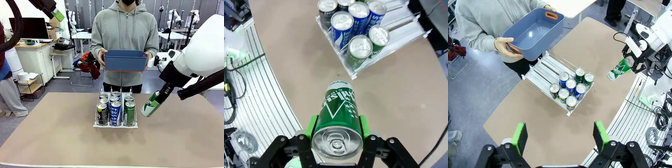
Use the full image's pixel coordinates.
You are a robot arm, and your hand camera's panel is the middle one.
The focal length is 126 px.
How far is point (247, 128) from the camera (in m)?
0.517
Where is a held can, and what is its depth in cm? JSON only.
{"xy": [338, 115], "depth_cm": 11.2}
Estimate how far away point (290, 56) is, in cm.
40.1
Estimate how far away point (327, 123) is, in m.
0.104
